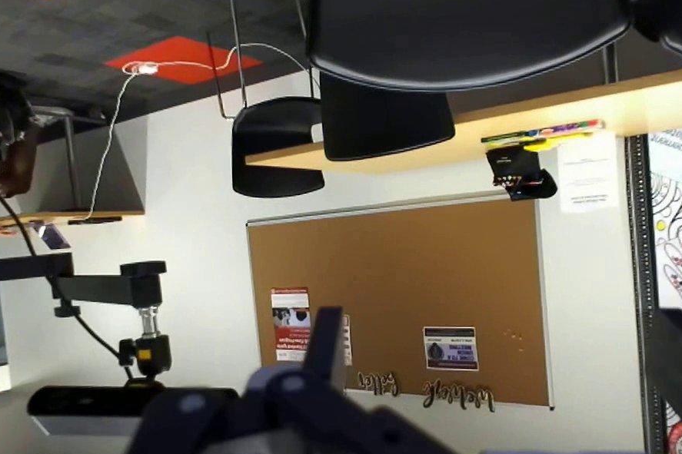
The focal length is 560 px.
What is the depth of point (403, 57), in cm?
85.9
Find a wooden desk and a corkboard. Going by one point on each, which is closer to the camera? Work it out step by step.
Wooden desk: at (630, 101), depth ≈ 157.9 cm
Corkboard: at (391, 278), depth ≈ 303.1 cm
Comparison: 157.9 < 303.1
Closer: wooden desk
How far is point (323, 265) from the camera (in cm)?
325.9
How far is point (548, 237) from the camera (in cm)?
255.9
